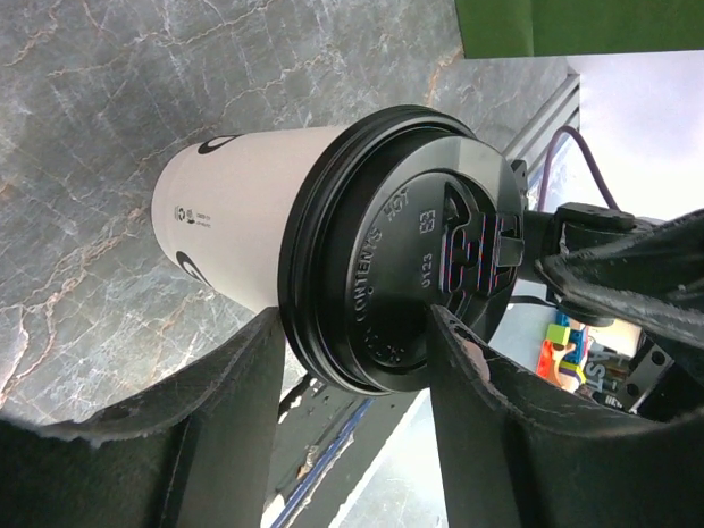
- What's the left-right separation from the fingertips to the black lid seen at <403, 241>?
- 14 millimetres right
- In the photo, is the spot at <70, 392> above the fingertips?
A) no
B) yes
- A
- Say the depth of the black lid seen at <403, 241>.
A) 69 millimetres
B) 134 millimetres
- B
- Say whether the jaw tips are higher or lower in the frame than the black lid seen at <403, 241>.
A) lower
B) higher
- A
